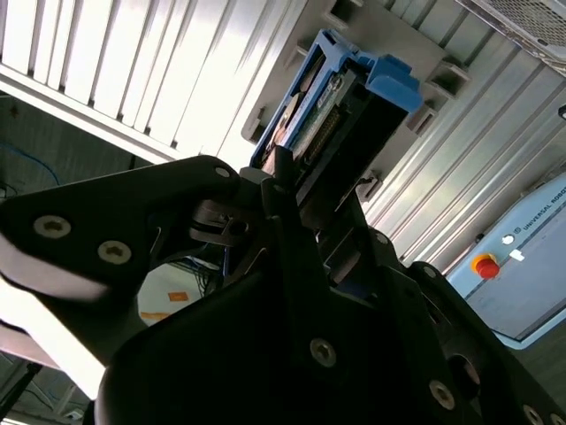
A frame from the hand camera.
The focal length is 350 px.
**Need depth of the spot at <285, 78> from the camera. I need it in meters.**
Around 0.429 m.

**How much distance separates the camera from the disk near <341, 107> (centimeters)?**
Around 13.4 cm.

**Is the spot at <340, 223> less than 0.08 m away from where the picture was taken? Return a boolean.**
False

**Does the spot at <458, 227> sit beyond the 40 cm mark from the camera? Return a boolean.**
True

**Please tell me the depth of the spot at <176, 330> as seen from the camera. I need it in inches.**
Around 2.5 in.

